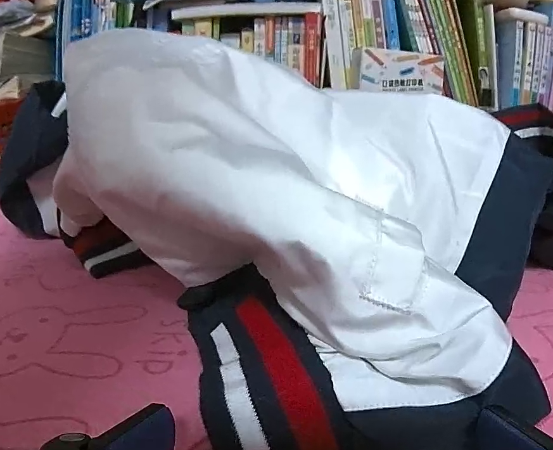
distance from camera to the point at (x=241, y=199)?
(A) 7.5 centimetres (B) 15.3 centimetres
B
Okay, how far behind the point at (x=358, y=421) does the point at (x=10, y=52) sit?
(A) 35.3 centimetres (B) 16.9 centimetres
A
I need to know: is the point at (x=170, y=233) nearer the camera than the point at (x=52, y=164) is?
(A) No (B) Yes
B
